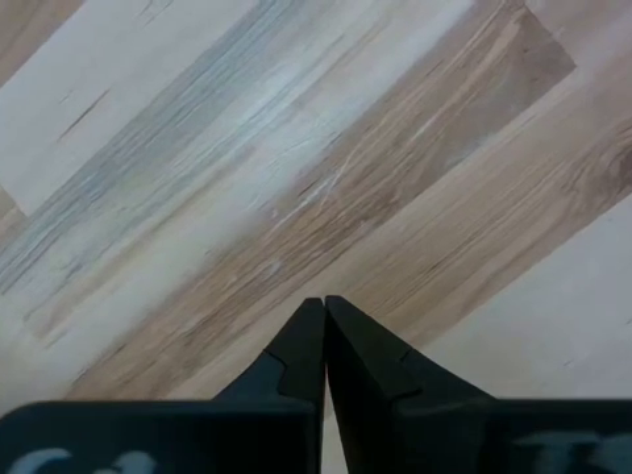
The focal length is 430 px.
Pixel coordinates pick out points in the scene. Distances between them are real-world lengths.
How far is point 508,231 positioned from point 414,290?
3.8cm

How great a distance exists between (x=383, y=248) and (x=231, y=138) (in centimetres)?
6.7

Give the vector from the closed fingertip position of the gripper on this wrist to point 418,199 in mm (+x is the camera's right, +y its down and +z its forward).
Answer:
(34, -33, 42)

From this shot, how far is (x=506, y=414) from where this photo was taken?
3.6cm

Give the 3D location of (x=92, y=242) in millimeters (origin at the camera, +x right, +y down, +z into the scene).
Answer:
(-86, 2, 157)

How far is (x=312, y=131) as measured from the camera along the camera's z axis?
0.497 ft

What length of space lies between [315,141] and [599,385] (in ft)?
0.43

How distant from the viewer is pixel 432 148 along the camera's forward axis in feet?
0.49

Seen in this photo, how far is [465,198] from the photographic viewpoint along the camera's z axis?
0.498 ft

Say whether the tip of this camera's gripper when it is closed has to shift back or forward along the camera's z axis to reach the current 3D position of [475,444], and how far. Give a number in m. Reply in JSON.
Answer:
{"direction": "back", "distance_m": 0.071}

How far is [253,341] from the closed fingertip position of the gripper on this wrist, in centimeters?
5.8

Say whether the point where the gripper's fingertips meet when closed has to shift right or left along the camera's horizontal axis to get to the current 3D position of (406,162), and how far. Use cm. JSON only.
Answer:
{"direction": "right", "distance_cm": 2.9}

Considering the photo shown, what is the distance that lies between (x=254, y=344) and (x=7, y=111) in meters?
0.13

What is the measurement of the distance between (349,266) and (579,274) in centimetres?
7.9

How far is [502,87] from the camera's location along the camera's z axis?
148mm

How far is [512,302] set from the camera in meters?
0.15

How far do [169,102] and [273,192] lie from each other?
51 millimetres

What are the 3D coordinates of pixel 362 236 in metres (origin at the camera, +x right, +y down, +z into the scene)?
(0.016, 0.000, 0.154)

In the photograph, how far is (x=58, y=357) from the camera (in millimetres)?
161

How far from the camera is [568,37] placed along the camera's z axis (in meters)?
0.15

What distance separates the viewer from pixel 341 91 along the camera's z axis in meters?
0.15

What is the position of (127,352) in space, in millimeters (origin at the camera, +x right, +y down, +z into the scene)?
(-74, 45, 160)
